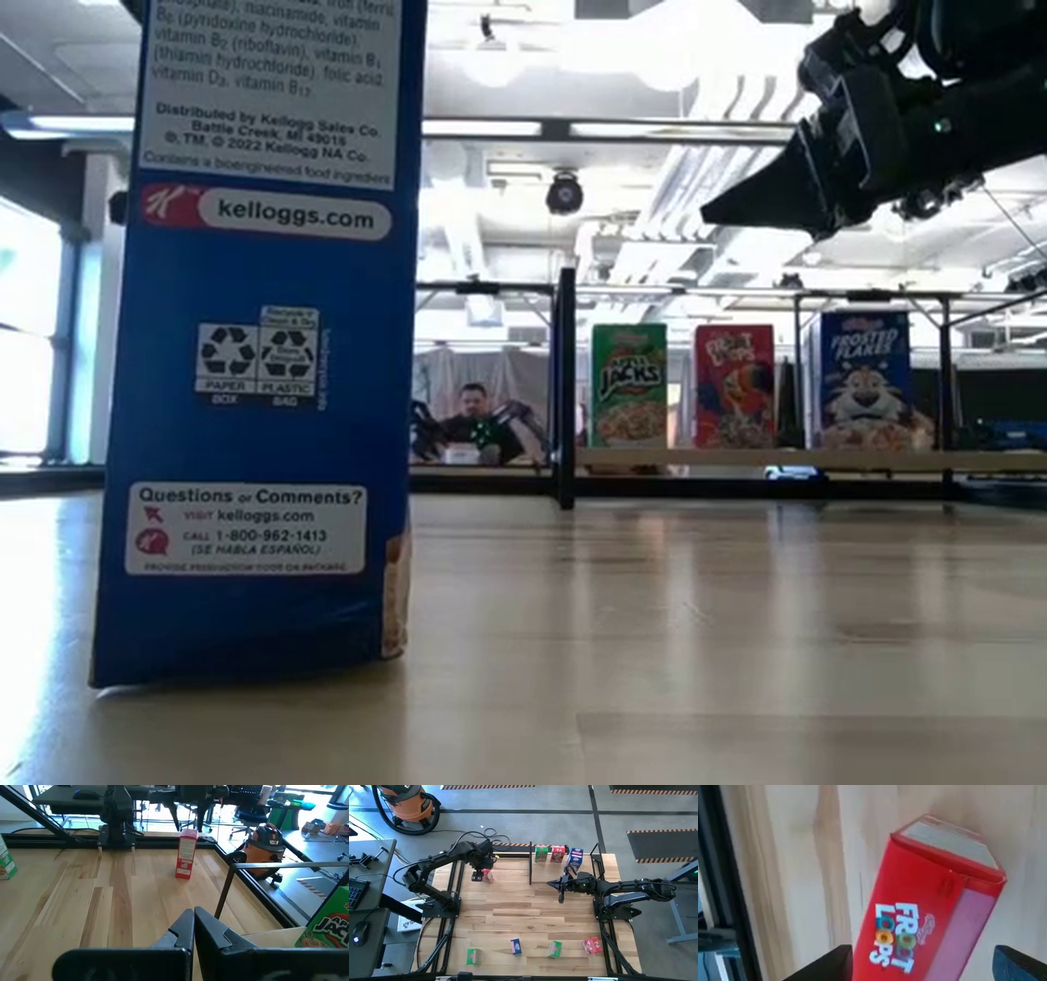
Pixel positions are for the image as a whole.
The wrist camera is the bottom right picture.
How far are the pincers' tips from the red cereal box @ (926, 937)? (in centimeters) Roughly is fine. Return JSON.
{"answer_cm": 1}
